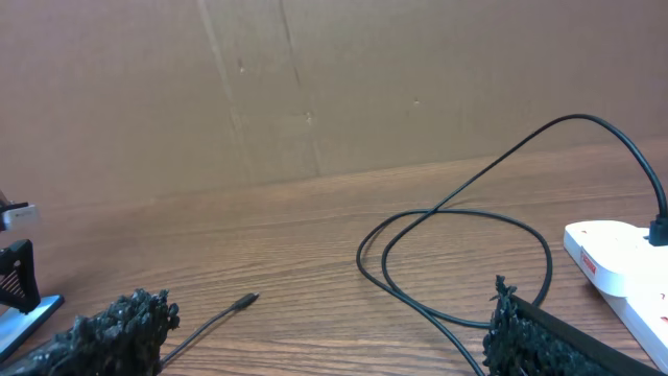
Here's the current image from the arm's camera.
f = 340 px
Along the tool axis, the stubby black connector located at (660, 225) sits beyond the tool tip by 159 mm.
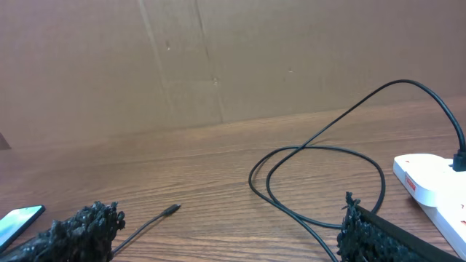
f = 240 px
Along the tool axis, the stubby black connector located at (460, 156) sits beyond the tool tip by 161 mm.
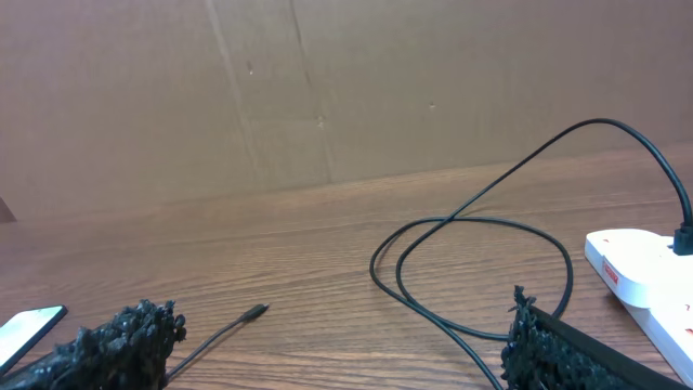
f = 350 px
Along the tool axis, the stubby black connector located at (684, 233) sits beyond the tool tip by 161 mm.
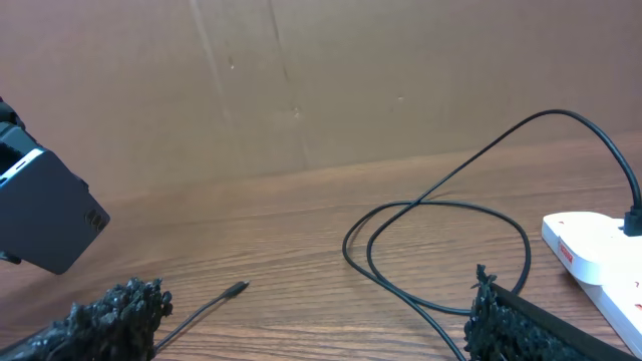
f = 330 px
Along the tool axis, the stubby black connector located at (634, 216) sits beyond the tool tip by 160 mm.
